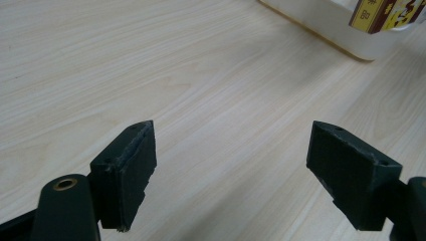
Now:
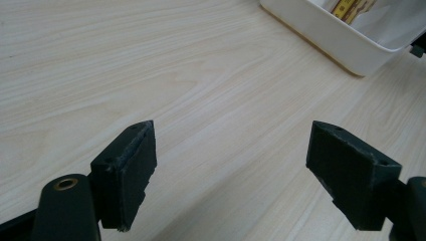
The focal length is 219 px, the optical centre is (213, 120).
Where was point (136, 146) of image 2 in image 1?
on the gripper
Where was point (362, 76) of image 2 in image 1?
[370, 61]
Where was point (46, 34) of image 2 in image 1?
[48, 53]
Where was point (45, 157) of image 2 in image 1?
[46, 168]
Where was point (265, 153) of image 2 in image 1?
[261, 150]
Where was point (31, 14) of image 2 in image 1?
[35, 36]
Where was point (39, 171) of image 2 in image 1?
[41, 181]
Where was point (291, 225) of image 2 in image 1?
[288, 224]
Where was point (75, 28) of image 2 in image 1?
[74, 44]
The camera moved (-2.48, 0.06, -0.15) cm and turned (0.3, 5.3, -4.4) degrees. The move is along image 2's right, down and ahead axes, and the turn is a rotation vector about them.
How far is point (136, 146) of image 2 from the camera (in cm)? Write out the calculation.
Same point in image 1: it moves with the camera, so can't triangulate
Depth by eye ≈ 8.0 cm
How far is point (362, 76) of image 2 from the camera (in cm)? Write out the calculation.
Same point in image 1: (370, 61)
Lens distortion: small
Corrected for the turn = (370, 61) rotated by (-0.3, -5.3, 4.4) degrees = (345, 76)
Shift in x = 345 - 362 = -17 px
Pixels from centre = 345 - 213 = 132 px
Depth = (focal length × move right - pixels from centre × move ahead) / shift = (219 × (-2.48) - 132 × (-0.15)) / (-17) = (-543.12 - (-19.8)) / (-17) = -523.32 / (-17) = 30.8 cm
